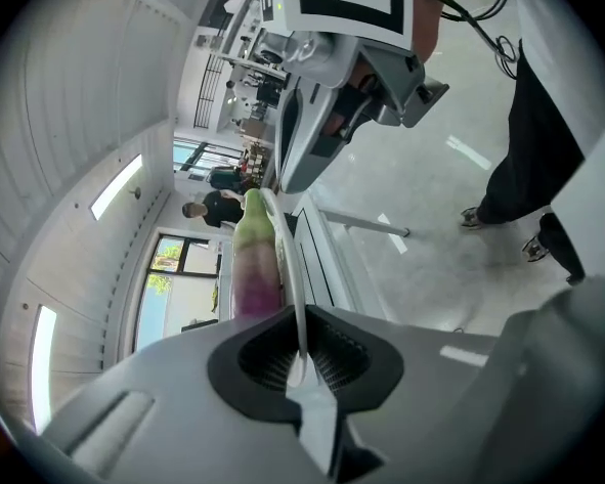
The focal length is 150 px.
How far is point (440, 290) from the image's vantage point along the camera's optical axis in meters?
0.655

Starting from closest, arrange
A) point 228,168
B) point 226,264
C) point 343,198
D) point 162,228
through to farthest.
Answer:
point 226,264
point 343,198
point 162,228
point 228,168

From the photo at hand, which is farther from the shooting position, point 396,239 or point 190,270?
point 190,270

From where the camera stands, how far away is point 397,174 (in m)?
0.951

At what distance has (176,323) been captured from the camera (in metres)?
1.991

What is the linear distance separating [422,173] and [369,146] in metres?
0.628

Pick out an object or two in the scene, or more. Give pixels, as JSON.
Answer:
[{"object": "eggplant", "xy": [251, 260]}]

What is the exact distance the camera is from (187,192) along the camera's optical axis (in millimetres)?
3347

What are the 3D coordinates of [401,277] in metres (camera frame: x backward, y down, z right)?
(-0.877, 0.235, 0.631)

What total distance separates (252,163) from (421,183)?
12.081 ft

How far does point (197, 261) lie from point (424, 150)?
3.790 metres

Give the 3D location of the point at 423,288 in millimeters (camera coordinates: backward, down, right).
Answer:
(-744, 275, 695)

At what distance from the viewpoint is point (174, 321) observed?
199.5cm

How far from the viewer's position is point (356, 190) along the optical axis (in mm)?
1328

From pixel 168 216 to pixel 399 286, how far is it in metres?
4.126

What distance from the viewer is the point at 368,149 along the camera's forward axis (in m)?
1.215

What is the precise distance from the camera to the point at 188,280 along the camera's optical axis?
2530 millimetres

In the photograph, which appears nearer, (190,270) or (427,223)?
(427,223)
